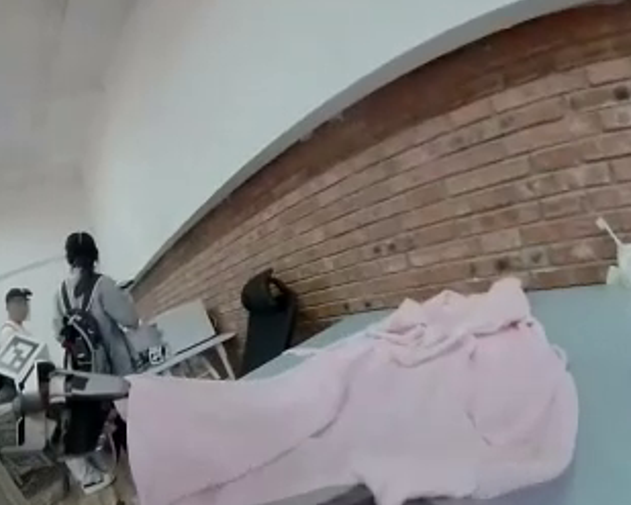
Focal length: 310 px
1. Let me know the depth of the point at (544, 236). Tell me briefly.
It's 0.66 meters away.
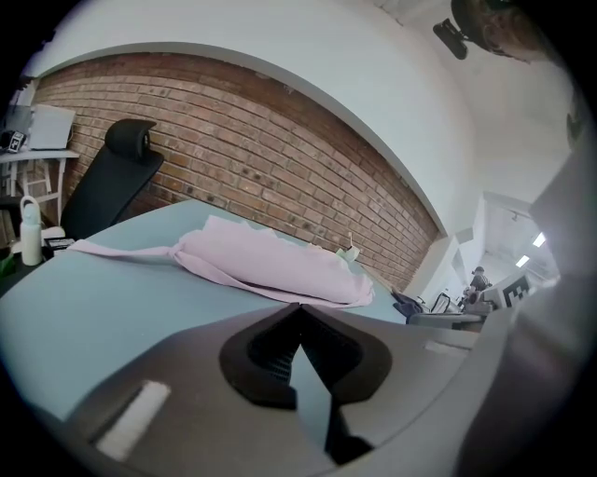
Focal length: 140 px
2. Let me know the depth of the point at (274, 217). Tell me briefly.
It's 0.71 meters away.
